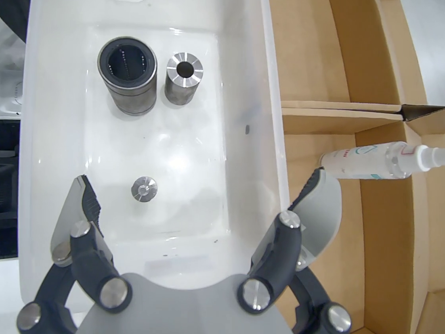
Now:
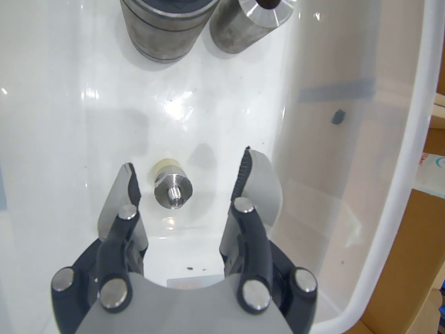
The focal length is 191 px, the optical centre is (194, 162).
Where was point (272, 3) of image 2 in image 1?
[189, 74]
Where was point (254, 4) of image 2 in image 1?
[176, 76]
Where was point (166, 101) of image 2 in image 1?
[141, 138]
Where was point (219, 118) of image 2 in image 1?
[179, 145]
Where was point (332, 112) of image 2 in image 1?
[244, 127]
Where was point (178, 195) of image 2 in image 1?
[145, 191]
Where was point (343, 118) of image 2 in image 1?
[249, 129]
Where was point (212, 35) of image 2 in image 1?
[166, 96]
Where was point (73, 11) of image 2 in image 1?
[81, 92]
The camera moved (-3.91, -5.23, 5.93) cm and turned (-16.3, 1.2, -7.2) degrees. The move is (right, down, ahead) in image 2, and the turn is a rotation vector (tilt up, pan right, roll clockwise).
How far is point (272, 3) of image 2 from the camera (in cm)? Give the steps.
Match in image 1: (189, 74)
Lens distortion: too large to triangulate
Estimated depth ≈ 10.6 cm
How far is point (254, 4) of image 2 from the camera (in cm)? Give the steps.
Match in image 1: (176, 76)
Lens distortion: too large to triangulate
Estimated depth ≈ 10.1 cm
